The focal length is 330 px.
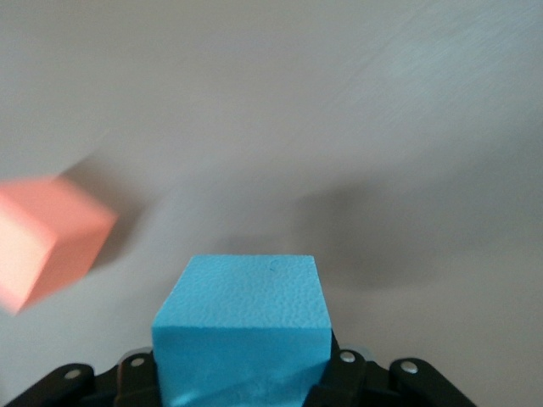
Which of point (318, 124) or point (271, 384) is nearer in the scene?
point (271, 384)

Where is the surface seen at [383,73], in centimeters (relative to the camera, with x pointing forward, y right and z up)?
(20.0, 6.7, 8.1)

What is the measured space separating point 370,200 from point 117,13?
0.216 meters

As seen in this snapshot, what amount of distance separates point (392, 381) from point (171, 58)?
8.88 inches

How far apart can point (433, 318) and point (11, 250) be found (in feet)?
0.926

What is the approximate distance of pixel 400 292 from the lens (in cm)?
22.5

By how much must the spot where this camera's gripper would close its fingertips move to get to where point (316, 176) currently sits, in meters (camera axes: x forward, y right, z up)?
(0.057, 0.039, 0.079)

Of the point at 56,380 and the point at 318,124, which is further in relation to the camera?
the point at 318,124

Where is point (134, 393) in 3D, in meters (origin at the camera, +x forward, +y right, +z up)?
(0.090, -0.038, -0.052)

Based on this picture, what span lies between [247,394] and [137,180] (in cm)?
18.9

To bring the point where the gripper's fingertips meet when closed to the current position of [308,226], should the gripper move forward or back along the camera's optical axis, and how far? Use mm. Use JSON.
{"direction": "forward", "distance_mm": 65}

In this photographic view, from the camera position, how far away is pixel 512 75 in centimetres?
18.7

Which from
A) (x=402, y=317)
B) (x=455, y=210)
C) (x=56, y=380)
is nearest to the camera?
(x=56, y=380)

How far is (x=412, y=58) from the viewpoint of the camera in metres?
0.195

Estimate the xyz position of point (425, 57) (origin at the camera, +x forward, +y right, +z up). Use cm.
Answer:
(19.4, 9.0, 8.8)

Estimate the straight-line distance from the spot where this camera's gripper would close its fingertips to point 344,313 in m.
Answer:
0.097

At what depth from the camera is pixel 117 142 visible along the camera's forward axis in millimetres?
246

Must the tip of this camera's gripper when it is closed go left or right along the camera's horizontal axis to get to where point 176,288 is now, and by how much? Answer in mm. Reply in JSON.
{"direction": "left", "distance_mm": 26}

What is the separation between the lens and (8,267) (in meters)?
0.211

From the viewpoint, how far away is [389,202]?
0.704ft

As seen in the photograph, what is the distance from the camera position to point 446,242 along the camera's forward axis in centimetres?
21.2

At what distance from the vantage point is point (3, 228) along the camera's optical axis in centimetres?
20.5

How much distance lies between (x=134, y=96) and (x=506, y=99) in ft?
0.791

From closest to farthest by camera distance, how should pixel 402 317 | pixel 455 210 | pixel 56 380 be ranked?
1. pixel 56 380
2. pixel 455 210
3. pixel 402 317

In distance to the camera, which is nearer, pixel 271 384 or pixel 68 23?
pixel 271 384

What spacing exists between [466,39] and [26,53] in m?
0.304

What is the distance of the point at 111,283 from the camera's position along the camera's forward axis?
27.3 cm
